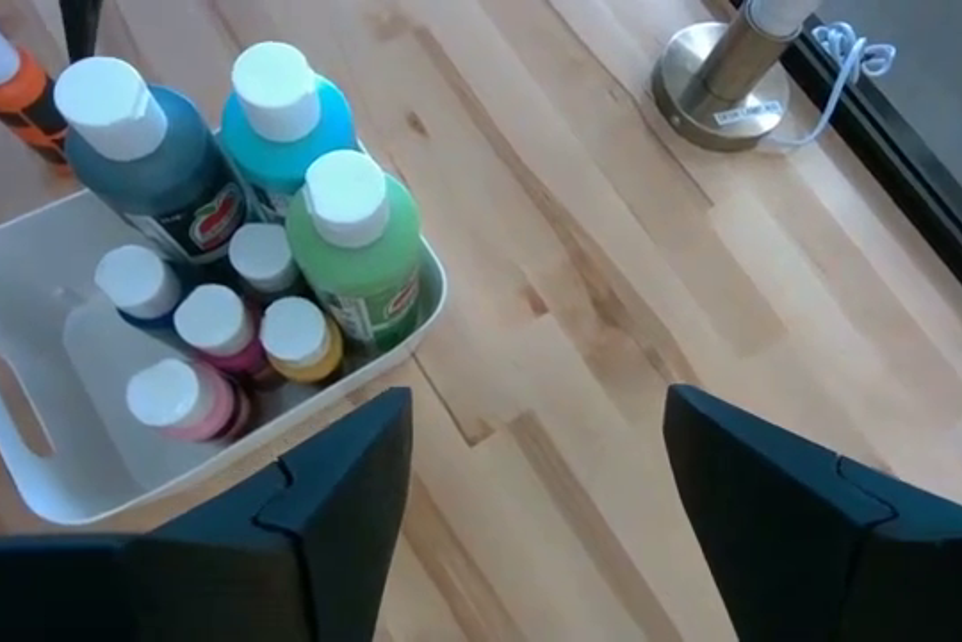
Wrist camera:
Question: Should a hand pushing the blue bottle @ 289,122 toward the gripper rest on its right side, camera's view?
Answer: No.

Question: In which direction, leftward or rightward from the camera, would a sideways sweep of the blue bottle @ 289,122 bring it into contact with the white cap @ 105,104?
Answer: Leftward.

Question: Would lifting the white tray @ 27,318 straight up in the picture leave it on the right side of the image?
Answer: No.

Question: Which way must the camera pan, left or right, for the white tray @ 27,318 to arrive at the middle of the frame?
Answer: Left.

